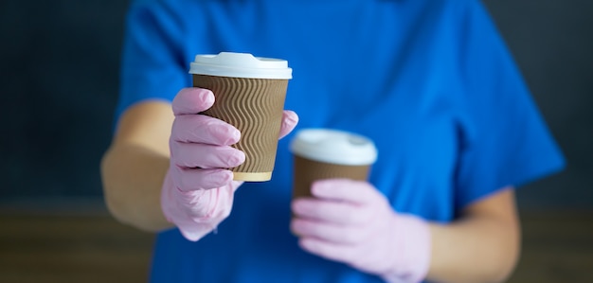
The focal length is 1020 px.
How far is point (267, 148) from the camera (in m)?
0.937
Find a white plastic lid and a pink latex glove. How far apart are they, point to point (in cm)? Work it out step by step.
White plastic lid: pixel (241, 66), depth ≈ 89.7 cm
Pink latex glove: pixel (203, 165), depth ≈ 89.3 cm
Difference across the image ≈ 9.2 cm
Depth difference = 89.7 - 89.3 = 0.4 cm
Total distance = √(difference across the image² + depth difference²) = √(9.2² + 0.4²) = 9.2 cm
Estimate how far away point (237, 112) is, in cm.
92.2
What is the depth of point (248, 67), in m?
0.898
